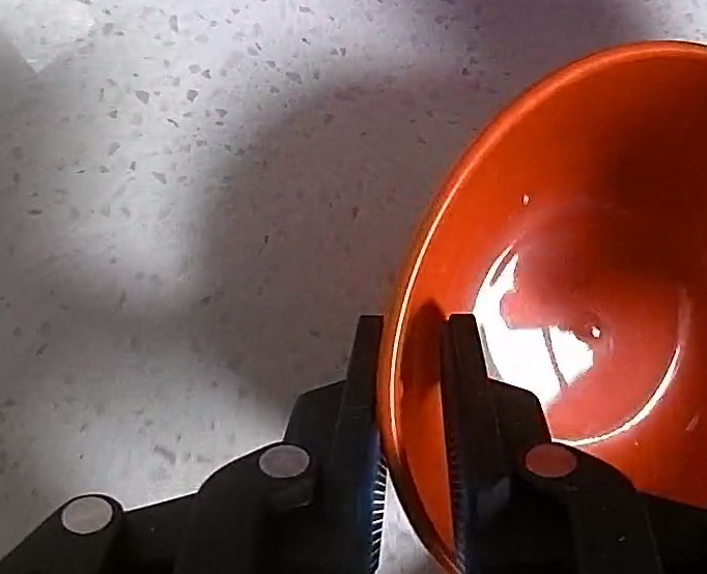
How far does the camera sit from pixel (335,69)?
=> approx. 8 in
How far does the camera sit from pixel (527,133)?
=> approx. 5 in
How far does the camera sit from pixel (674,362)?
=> approx. 6 in
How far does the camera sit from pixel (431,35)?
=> approx. 8 in
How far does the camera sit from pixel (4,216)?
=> approx. 7 in
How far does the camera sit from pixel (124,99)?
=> approx. 7 in
